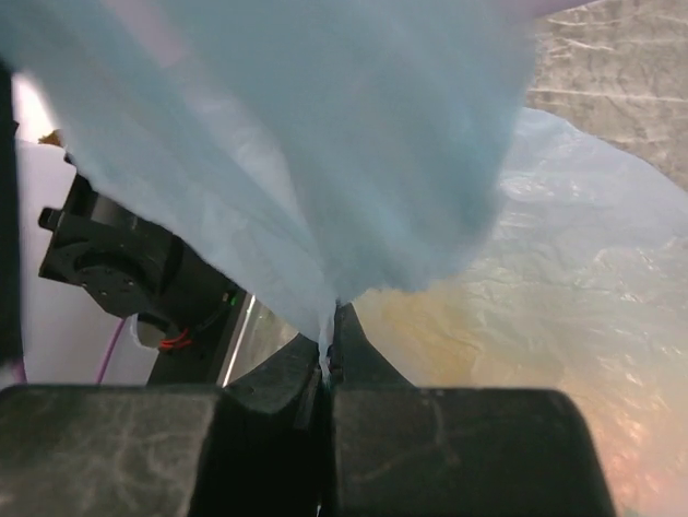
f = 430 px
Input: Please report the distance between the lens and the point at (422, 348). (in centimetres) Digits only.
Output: 27.1
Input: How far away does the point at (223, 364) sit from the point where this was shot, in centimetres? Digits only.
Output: 33.9
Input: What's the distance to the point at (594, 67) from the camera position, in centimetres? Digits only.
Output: 30.7
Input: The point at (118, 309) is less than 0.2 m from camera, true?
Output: No.
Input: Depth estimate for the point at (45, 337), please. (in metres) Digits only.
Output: 0.500
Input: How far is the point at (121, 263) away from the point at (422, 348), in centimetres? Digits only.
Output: 19.5
